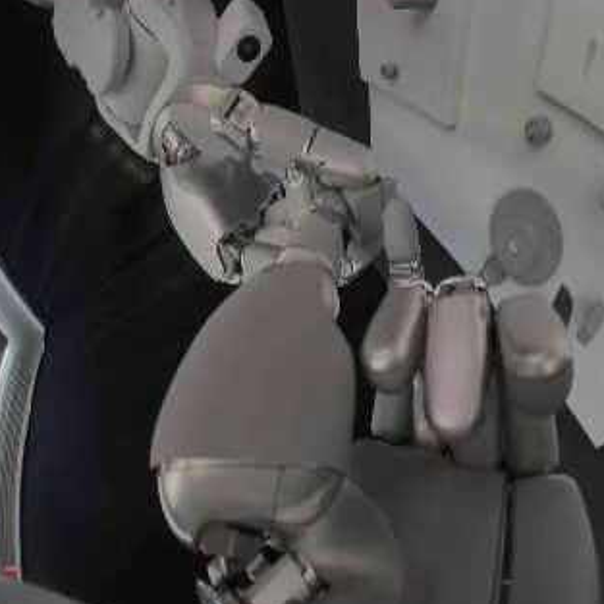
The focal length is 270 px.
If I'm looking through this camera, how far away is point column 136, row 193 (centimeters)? 116.9 centimeters.
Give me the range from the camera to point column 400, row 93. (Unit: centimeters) 20.9 centimeters.
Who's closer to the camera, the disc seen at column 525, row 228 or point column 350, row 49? The disc seen at column 525, row 228.
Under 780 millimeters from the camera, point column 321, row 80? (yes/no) Yes.
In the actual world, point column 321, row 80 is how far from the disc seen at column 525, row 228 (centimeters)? 41.0 centimeters.
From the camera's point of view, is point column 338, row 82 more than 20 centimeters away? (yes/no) Yes.
